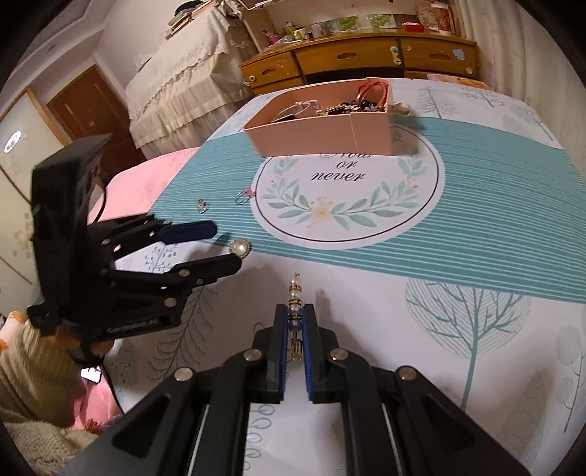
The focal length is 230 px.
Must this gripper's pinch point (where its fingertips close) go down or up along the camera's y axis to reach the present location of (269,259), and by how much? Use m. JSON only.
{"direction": "up", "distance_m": 0.031}

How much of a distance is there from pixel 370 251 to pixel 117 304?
171mm

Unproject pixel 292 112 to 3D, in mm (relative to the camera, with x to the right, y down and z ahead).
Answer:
(-2, -201, 279)

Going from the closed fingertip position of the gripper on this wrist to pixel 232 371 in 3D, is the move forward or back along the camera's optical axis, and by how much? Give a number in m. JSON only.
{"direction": "back", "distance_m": 0.060}

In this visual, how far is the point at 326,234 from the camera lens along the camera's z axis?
0.571 feet

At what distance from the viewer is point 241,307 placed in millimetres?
165

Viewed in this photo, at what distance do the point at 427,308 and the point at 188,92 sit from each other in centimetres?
159.5

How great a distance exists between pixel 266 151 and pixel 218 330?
216 mm

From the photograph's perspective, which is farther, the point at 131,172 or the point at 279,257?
the point at 131,172

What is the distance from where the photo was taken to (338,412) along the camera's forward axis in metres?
0.104

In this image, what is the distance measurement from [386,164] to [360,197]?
52 mm

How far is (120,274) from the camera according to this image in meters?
0.113

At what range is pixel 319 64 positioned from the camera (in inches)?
30.62

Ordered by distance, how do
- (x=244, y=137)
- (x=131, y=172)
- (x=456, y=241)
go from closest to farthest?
(x=456, y=241) → (x=244, y=137) → (x=131, y=172)

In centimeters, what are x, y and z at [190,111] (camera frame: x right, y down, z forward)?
(-69.4, -94.6, 117.5)

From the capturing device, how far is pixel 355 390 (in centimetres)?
6.0

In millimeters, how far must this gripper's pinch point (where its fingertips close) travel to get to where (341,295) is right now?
34

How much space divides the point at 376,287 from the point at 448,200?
0.325ft

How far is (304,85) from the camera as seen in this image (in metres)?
0.912

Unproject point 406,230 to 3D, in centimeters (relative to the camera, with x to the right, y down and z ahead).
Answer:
(8.3, -1.6, 15.0)

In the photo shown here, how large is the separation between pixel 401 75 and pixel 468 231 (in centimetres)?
98.6

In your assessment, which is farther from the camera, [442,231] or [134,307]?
[442,231]

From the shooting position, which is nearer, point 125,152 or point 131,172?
point 131,172

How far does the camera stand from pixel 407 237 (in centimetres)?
14.7

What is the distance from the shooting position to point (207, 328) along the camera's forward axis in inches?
6.53

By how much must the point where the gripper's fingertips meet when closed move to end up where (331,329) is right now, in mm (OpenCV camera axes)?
(22, 12, 5)

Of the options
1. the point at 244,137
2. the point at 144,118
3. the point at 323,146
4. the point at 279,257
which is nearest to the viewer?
the point at 279,257
